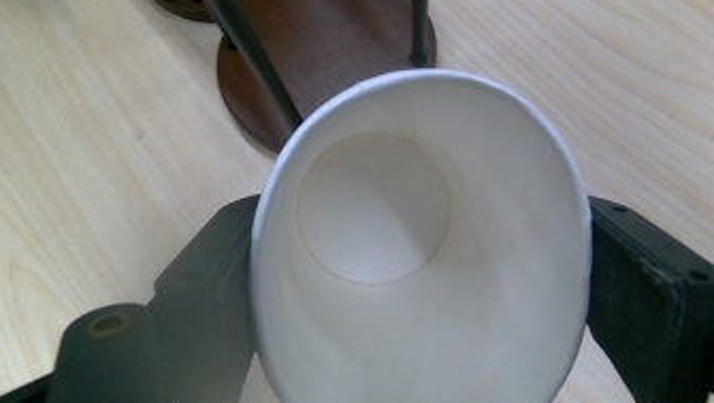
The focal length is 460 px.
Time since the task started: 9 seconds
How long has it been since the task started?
It has been 9 seconds since the task started.

Which one is more distant from the lens: the spot at pixel <668, 320> or the spot at pixel <538, 316>? Answer in a sentence.
The more distant is the spot at pixel <538, 316>.

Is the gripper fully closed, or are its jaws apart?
Its jaws are apart, around an object

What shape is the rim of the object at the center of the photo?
Round

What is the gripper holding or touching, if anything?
A white cup

Can you tell how far the spot at pixel <96, 158> is from the camera? Tell me briefly.
Around 23.3 cm.

Which is closest to the camera between the spot at pixel <109, 197> and the cup at <420, 261>? Answer in a sentence.
The cup at <420, 261> sits closer.

